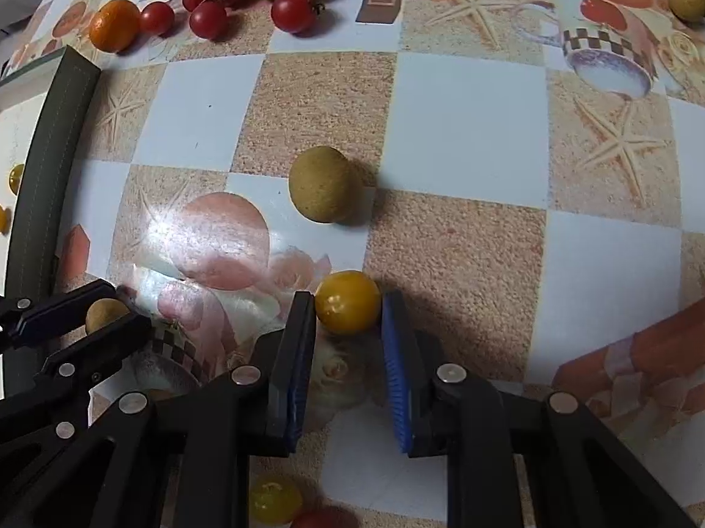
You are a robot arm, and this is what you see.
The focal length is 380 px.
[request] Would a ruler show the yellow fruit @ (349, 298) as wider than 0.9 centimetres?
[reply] yes
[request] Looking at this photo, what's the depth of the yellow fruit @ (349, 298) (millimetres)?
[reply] 115 millimetres
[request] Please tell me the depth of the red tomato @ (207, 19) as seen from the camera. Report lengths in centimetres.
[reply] 17.2 centimetres
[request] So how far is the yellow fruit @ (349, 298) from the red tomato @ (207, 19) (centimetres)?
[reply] 15.9 centimetres
